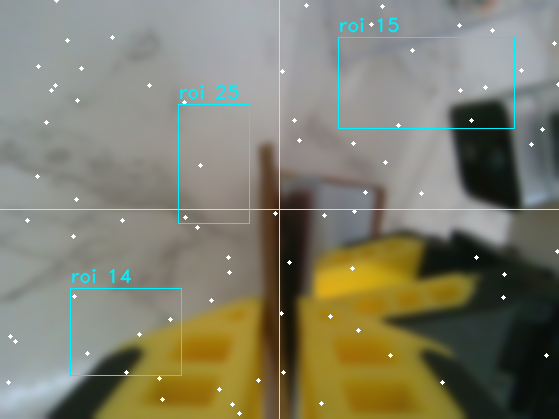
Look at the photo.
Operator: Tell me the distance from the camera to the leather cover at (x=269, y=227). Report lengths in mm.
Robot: 82
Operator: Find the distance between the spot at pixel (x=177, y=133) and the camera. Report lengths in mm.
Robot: 121
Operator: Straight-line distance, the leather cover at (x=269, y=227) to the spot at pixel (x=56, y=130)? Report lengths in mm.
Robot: 68
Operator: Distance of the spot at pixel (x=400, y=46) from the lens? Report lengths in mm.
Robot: 214
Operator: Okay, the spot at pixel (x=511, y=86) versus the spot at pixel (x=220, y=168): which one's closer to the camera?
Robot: spot at pixel (x=220, y=168)
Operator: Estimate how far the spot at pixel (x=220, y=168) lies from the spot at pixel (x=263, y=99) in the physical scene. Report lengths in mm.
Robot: 37
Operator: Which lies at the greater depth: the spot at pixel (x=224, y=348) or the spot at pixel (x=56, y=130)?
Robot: spot at pixel (x=56, y=130)
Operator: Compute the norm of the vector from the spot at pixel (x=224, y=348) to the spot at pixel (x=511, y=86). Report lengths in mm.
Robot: 485
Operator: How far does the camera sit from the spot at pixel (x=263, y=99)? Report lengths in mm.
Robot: 147
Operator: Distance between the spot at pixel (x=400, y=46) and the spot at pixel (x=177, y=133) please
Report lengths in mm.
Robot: 164
